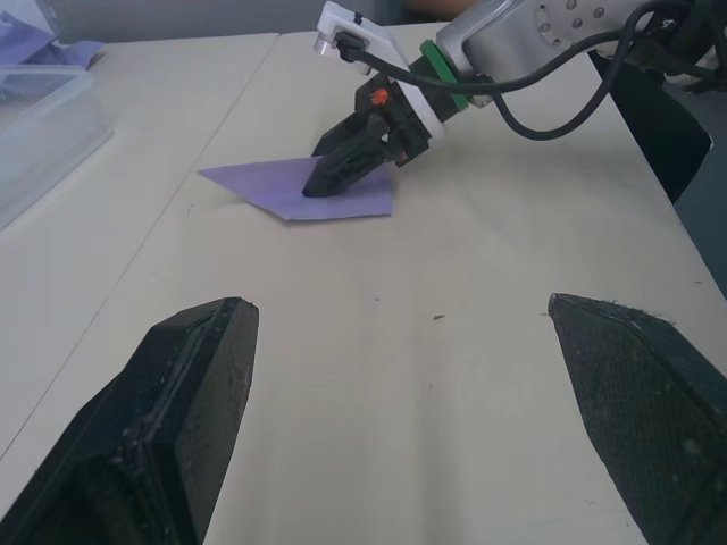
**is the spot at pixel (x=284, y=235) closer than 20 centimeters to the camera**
No

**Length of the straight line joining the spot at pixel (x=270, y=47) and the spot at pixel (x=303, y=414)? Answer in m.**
0.555 meters or so.

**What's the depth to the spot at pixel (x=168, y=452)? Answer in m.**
Approximately 0.056 meters.

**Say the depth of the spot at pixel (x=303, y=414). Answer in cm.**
About 23.7 centimeters from the camera.

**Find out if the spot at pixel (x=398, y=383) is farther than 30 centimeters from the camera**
No

